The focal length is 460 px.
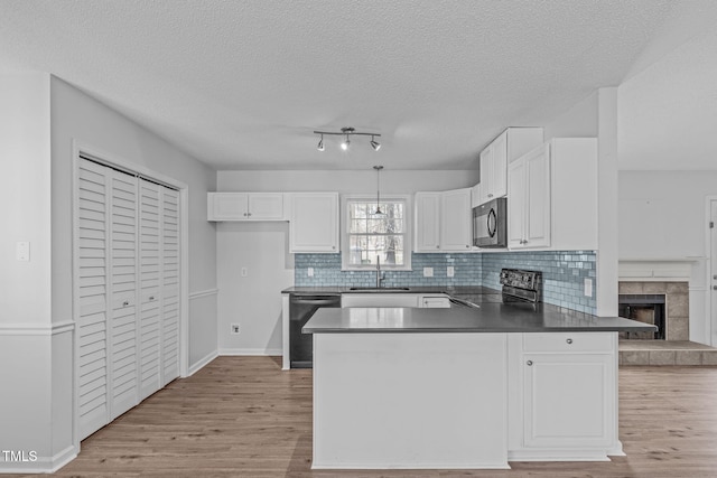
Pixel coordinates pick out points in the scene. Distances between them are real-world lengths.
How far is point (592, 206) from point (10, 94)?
3.61 m

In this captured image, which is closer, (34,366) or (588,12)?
(588,12)

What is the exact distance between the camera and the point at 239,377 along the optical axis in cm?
475

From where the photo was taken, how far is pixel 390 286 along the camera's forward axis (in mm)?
5773

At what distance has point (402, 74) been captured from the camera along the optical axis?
2.68 meters

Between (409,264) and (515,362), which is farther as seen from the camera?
(409,264)

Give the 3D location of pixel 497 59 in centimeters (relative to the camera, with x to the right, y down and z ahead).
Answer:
(75, -97, 247)

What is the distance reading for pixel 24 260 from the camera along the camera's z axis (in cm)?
269

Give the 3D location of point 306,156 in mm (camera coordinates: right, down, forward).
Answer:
(-562, -895, 4949)

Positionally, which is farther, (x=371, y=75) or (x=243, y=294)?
(x=243, y=294)

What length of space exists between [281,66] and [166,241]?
2.52m

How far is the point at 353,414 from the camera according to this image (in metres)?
2.70

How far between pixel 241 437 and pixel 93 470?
900 millimetres

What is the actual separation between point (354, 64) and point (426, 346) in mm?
1672

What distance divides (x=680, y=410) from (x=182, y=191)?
16.2 ft

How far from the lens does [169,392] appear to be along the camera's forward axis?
422 centimetres

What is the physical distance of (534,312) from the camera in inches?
127

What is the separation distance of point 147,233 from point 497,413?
3.17 metres

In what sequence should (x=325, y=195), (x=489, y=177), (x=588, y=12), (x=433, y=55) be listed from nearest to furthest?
(x=588, y=12) < (x=433, y=55) < (x=489, y=177) < (x=325, y=195)

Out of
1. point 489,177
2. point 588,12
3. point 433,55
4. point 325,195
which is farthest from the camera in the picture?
point 325,195

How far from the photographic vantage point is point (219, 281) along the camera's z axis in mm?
5801

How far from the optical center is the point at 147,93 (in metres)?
3.00

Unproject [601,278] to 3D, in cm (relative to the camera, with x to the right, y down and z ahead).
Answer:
(154, 25, 292)
